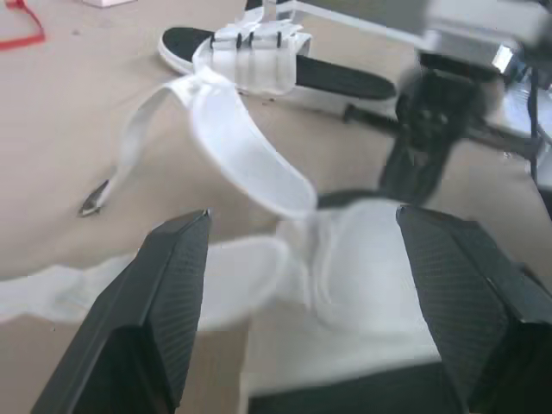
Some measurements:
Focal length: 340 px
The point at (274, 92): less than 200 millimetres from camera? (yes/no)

No.

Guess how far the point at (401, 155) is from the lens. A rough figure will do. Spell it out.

Two hundred thirteen millimetres.

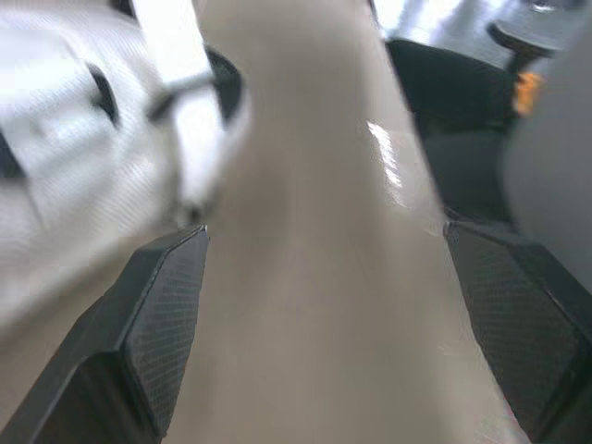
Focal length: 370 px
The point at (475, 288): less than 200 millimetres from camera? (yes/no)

Yes.

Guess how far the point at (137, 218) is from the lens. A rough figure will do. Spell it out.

One hundred twenty-six millimetres.

